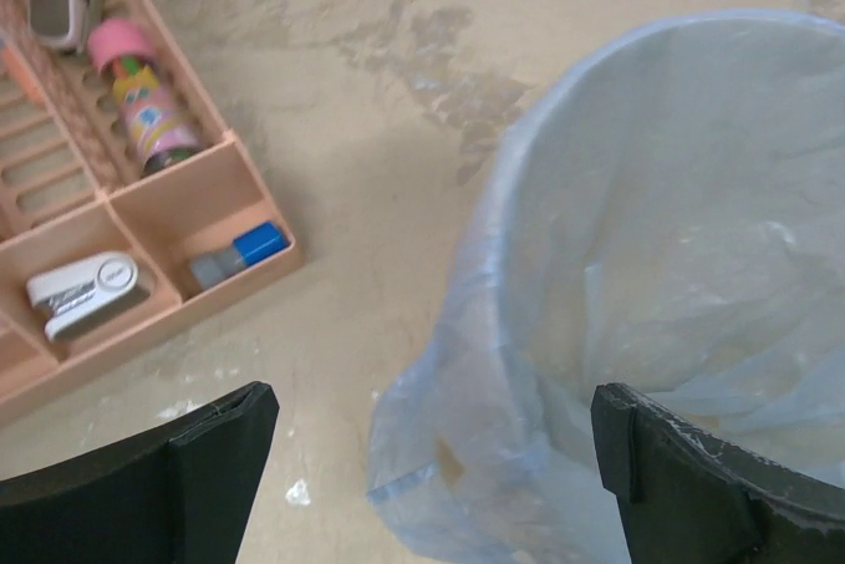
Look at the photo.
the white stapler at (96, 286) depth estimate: 33.1 centimetres
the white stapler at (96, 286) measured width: 4.0 centimetres
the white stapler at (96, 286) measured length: 6.3 centimetres
